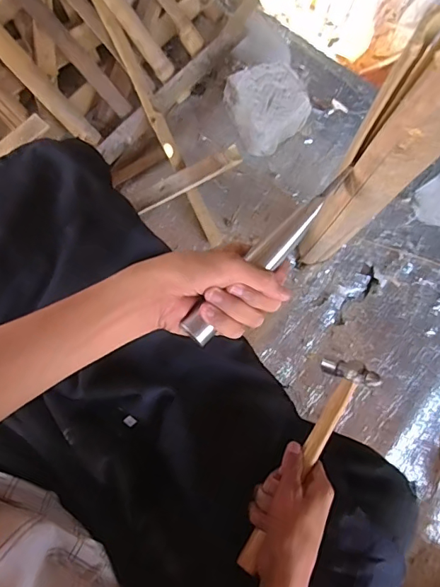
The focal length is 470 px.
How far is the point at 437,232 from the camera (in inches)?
32.23

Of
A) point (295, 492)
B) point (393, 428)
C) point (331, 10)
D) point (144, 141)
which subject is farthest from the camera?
point (331, 10)

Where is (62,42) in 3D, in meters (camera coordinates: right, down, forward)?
(-0.243, -0.387, 0.724)

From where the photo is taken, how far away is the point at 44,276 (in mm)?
512

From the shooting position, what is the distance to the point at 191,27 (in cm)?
80.9

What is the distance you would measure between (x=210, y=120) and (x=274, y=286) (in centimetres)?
52.4

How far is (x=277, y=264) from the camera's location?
1.463 feet

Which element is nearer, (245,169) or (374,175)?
(374,175)

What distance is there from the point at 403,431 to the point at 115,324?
1.666 ft

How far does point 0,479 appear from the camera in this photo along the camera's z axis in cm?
48.9

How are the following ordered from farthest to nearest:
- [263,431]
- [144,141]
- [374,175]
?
[144,141]
[263,431]
[374,175]

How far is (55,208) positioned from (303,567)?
44.9cm

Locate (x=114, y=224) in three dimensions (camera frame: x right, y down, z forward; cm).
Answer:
(-12.4, -8.1, 55.1)

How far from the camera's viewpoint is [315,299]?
30.36 inches

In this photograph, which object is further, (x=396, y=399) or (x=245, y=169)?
(x=245, y=169)

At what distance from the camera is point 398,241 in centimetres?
81.2

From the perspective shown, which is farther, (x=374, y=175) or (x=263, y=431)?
(x=263, y=431)

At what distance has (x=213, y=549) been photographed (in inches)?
19.67

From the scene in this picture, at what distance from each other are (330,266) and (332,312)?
7.9cm

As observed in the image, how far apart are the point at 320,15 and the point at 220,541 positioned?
1741 millimetres

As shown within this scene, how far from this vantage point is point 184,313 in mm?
423

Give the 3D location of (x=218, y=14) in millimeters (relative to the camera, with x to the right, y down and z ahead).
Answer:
(-2, -530, 891)

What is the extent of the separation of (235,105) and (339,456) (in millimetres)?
578
